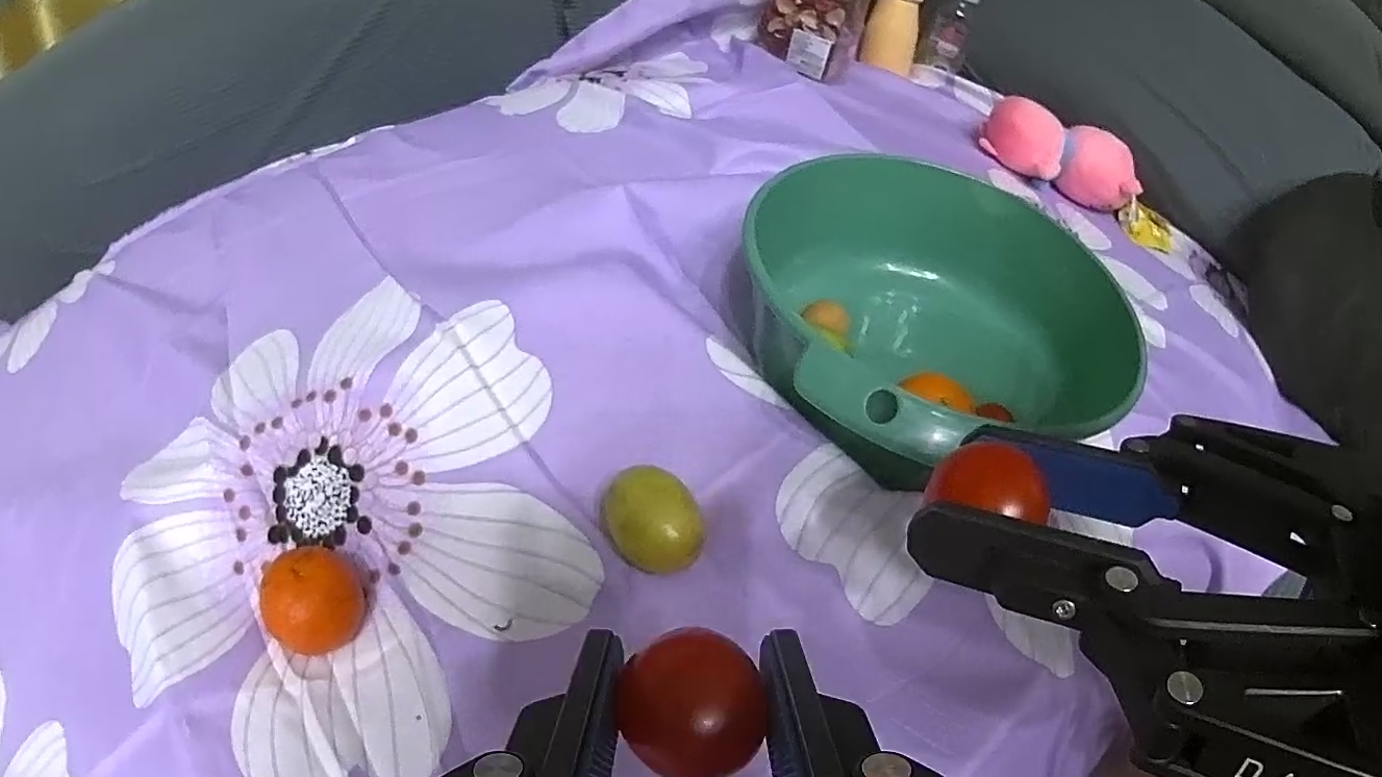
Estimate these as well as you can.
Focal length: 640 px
> Which has the shorter real-world length, the yellow-green fruit @ (654, 517) or the dark red tomato @ (691, 712)?
The dark red tomato
> Horizontal position check: is the pink plush toy right or left of the dark red tomato @ (691, 712) in the image?
Right
> From the dark red tomato @ (691, 712) to the green bowl @ (909, 171): what is the 3D move in camera-relative left/right, up/down and forward/back? Use inches.
Right: 4.8 inches, up: 8.5 inches and forward: 8.7 inches
> Is the pink plush toy to the left or right of the yellow-green fruit @ (654, 517) in the image?
Right
> Which way, up or down in the image, would the dark red tomato @ (691, 712) have to slide to end up at the pink plush toy?
Up
> Is the green bowl @ (909, 171) at a smaller or larger distance from the camera than the pink plush toy? Say closer or farther.
Closer
